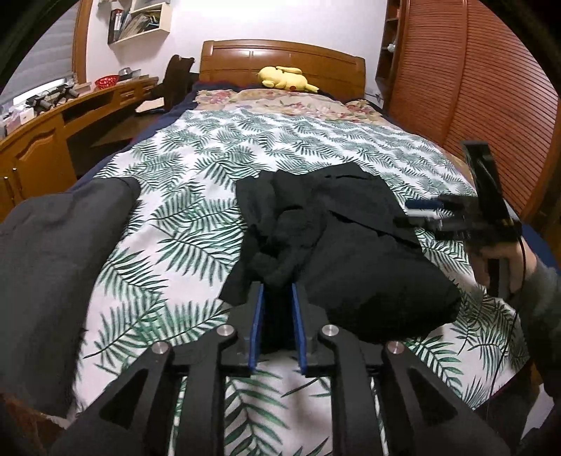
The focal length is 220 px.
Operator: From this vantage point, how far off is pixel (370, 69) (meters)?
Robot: Somewhere near 1.513 meters.
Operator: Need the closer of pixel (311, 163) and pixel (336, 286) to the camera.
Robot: The nearer one is pixel (336, 286).
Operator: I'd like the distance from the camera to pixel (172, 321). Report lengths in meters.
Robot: About 0.179 meters from the camera.
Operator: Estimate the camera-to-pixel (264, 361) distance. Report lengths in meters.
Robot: Somewhere near 0.155 meters.
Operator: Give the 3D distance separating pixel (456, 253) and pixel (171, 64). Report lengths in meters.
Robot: Somewhere around 1.403 meters.
